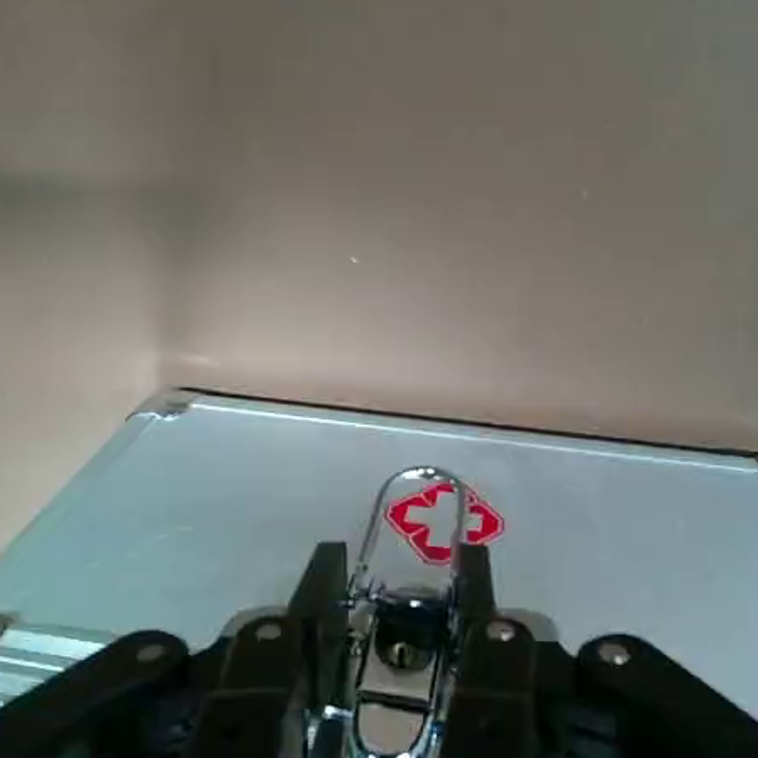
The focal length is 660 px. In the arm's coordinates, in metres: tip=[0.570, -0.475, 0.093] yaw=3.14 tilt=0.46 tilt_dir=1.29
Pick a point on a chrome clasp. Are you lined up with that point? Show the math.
Chrome clasp: pixel (396, 714)
Going straight down, the gripper lands at: (404, 579)
Offset right in the picture ≈ 0.004 m
Offset up in the picture ≈ -0.006 m
Picture right, in the arm's axes = (cos(yaw), sin(yaw)) = (cos(3.14), sin(3.14)) = (-1.000, 0.002)
Picture up, in the arm's axes = (-sin(yaw), cos(yaw)) = (-0.002, -1.000)
Move = offset right * picture right + offset up * picture up = 0.004 * (-1.000, 0.002) + (-0.006) * (-0.002, -1.000) = (-0.004, 0.006) m
Goal = tip + move = (0.570, -0.475) + (-0.004, 0.006) = (0.566, -0.469) m
Distance to move = sqrt((-0.004)^2 + 0.006^2) = 0.007 m
Lined up (within 0.02 m)? 0.007 < 0.02, so yes
